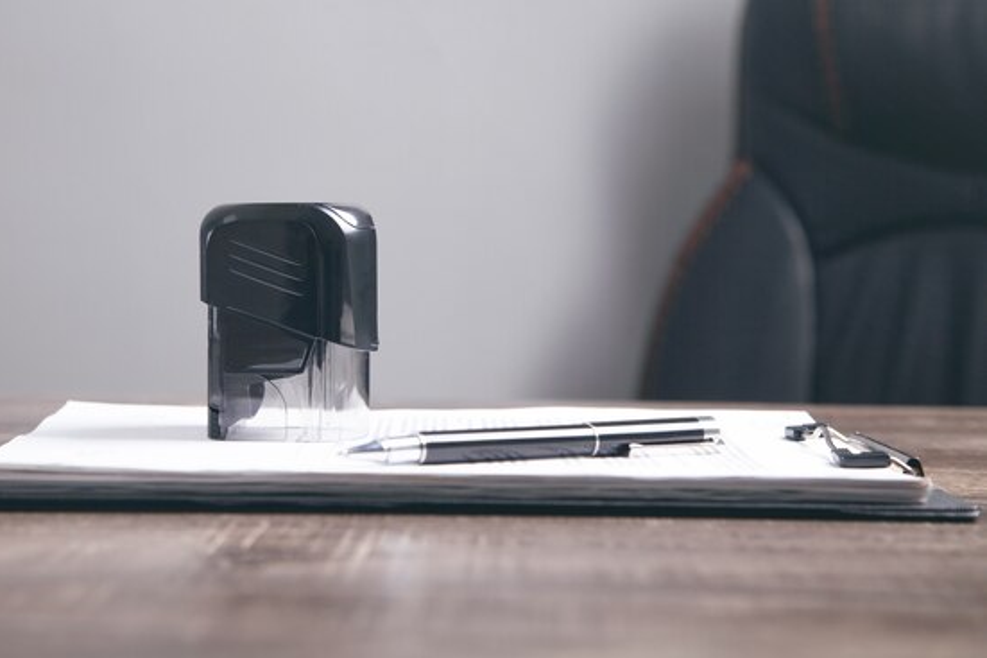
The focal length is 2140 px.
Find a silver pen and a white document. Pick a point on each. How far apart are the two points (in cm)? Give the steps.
Silver pen: at (536, 441), depth ≈ 68.8 cm
White document: at (346, 481), depth ≈ 65.1 cm
Gap in the image plane ≈ 6.0 cm
Depth gap = 68.8 - 65.1 = 3.7 cm
Distance = sqrt(gap in the image plane^2 + depth gap^2) = sqrt(6.0^2 + 3.7^2) = 7.0 cm
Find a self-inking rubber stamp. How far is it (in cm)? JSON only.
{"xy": [289, 320], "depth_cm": 72.3}
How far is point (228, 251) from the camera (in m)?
0.72
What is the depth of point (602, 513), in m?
0.65
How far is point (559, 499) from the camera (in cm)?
65.2
